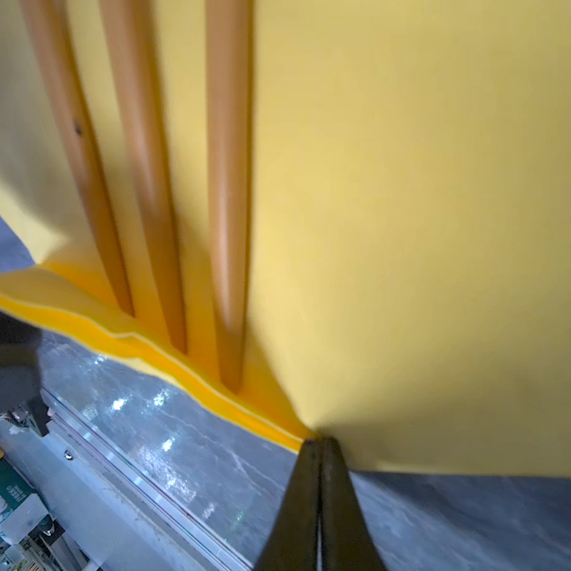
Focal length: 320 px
Does the end effector have to travel left to line up with the paper napkin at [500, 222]?
No.
How far should you strafe to line up with the utensils (m)?
left 0.018
what's the forward distance to the utensils from the fingertips along the gripper's axis
[m] Digits only.
0.005
How far up or down in the gripper frame must the TCP shift to be aligned with the paper napkin (m)?
up 0.072
